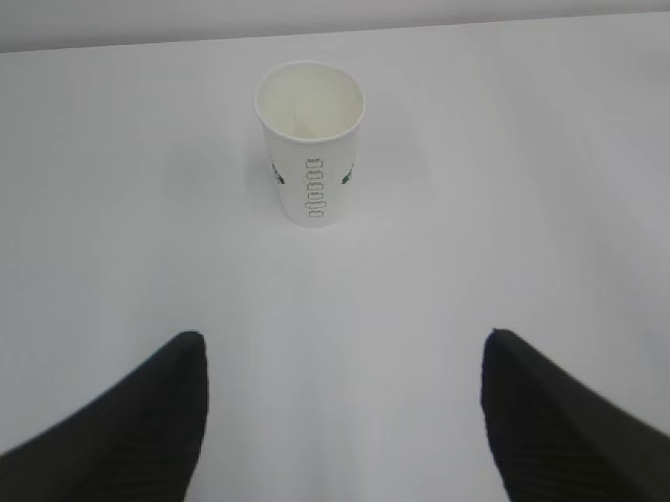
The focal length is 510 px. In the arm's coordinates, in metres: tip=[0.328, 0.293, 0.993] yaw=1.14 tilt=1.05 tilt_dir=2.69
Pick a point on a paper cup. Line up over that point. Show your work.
Paper cup: at (311, 141)
Where the gripper would land: below the picture
Offset right in the picture ≈ -0.017 m
Offset up in the picture ≈ 0.218 m
Picture right, in the arm's axes = (cos(yaw), sin(yaw)) = (cos(1.14), sin(1.14)) = (0.418, 0.909)
Picture up, in the arm's axes = (-sin(yaw), cos(yaw)) = (-0.909, 0.418)
Move = offset right · picture right + offset up · picture up = -0.017 · (0.418, 0.909) + 0.218 · (-0.909, 0.418) = (-0.205, 0.076) m
Target = tip + move = (0.328, 0.293) + (-0.205, 0.076) = (0.123, 0.369) m
Distance to move = √((-0.205)² + 0.076²) = 0.219 m
Lined up before moving (within 0.02 m)? 0.219 ≥ 0.02, so no
